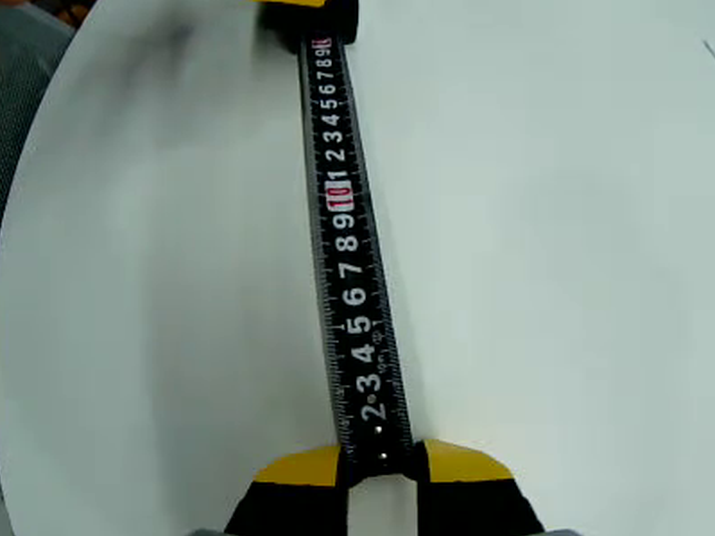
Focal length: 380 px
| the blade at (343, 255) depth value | 12.6 cm. |
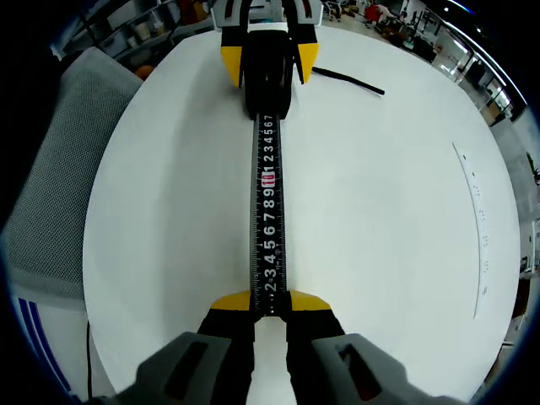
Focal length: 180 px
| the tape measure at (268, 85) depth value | 13.3 cm. |
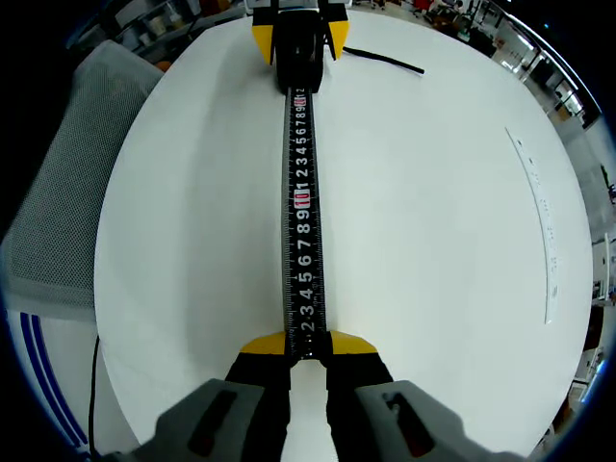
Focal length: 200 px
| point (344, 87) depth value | 16.9 cm. |
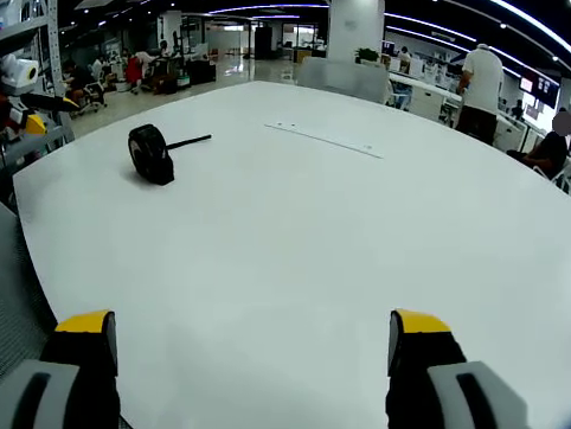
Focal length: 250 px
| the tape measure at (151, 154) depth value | 34.3 cm. |
